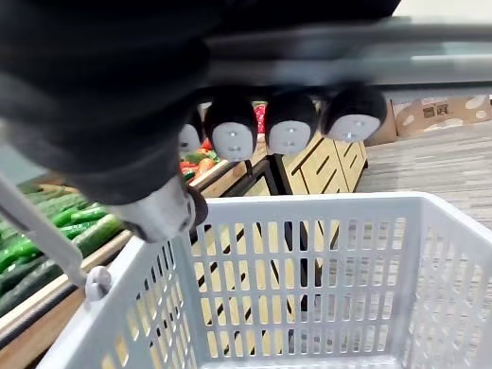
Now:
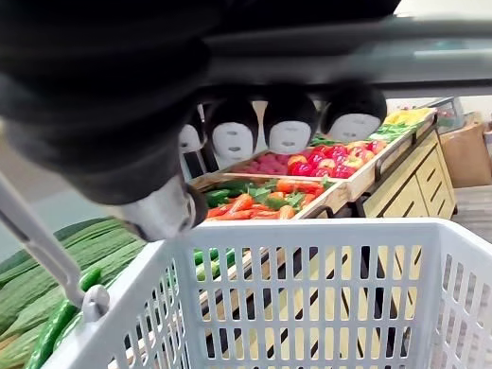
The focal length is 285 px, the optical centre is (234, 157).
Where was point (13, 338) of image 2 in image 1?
out of view
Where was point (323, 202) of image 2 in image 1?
hidden
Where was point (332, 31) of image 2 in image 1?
on the gripper
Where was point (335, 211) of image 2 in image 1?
[256, 163]
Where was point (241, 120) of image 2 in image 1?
on the gripper
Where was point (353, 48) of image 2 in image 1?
on the gripper
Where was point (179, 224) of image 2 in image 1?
on the gripper
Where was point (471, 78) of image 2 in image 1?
on the gripper
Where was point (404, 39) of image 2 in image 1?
on the gripper
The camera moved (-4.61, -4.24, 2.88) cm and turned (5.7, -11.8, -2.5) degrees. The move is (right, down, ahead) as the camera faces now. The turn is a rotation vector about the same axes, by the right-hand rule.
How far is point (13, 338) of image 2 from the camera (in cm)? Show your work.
In image 1: out of view, so can't triangulate
Depth by eye ≈ 47.4 cm
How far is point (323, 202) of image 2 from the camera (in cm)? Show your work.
In image 1: hidden, so can't triangulate
Depth by eye ≈ 77.2 cm
